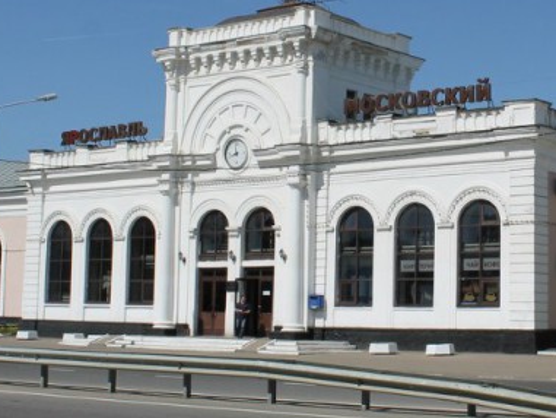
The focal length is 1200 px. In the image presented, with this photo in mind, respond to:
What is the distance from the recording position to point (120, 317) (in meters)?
48.2

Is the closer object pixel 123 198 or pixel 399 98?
pixel 399 98

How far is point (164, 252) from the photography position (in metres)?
46.6

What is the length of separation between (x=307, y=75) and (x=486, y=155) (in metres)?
8.02

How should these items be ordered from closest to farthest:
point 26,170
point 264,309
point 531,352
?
point 531,352 → point 264,309 → point 26,170

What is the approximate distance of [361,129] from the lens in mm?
40977

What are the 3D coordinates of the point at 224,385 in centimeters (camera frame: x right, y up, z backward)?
(-106, -355, -2483)

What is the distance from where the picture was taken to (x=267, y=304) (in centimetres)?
4383

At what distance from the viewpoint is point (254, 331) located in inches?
1727

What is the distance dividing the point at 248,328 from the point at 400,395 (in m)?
23.9

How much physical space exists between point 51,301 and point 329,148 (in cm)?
1572

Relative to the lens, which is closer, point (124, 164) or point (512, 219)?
point (512, 219)

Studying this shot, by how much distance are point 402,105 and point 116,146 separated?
1346cm

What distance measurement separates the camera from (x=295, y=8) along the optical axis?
4346 cm

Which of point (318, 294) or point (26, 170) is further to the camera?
point (26, 170)

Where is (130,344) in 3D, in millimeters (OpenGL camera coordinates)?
(-5234, -4845, -44726)

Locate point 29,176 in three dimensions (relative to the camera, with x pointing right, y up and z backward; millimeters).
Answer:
(-10388, 1437, -52610)

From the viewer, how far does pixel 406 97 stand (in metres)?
40.7

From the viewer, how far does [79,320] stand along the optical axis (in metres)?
49.7

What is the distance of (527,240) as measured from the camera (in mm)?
36373

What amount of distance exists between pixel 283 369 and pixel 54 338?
103ft

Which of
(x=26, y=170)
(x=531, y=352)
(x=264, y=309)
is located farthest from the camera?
(x=26, y=170)

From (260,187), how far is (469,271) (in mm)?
9238
